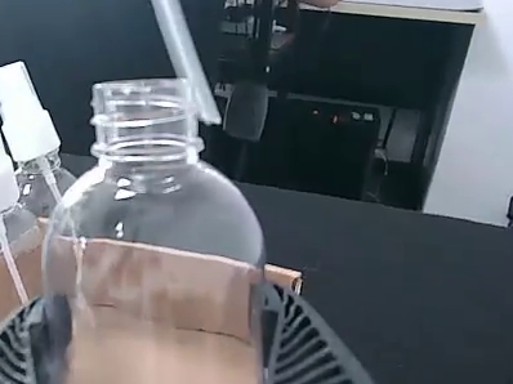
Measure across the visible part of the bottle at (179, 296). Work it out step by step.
Physical size ≈ 4.2 cm
Edges: (48, 296), (258, 296)
Apparent size = 258 - 48 = 210 px
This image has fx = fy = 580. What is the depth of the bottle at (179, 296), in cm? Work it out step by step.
Depth = focal length * physical size / apparent size = 580 * 4.2 / 210 = 11.6 cm
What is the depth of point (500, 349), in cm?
31.4
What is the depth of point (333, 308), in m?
0.339
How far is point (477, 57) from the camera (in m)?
1.572
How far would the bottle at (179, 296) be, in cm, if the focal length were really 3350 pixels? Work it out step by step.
Depth = focal length * physical size / apparent size = 3350 * 4.2 / 210 = 67.0 cm
